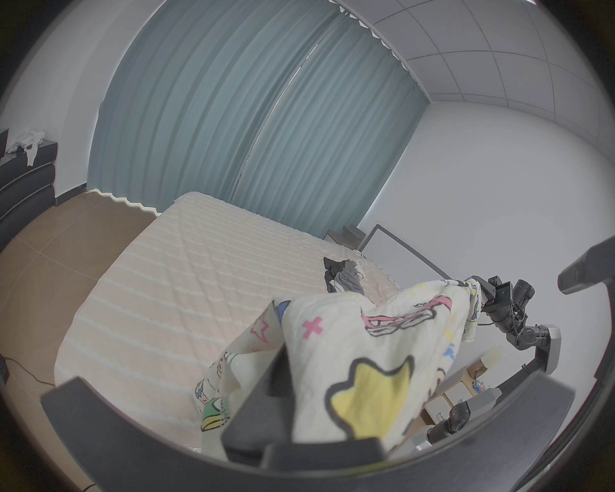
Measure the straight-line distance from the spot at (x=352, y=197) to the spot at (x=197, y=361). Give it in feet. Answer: about 7.1 feet
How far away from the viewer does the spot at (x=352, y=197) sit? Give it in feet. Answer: about 6.8 feet
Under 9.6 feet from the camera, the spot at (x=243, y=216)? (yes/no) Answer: yes
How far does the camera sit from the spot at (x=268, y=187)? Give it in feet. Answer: about 5.3 feet
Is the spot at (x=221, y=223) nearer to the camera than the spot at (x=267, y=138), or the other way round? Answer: the spot at (x=221, y=223)
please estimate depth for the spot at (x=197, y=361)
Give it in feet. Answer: about 1.0 feet
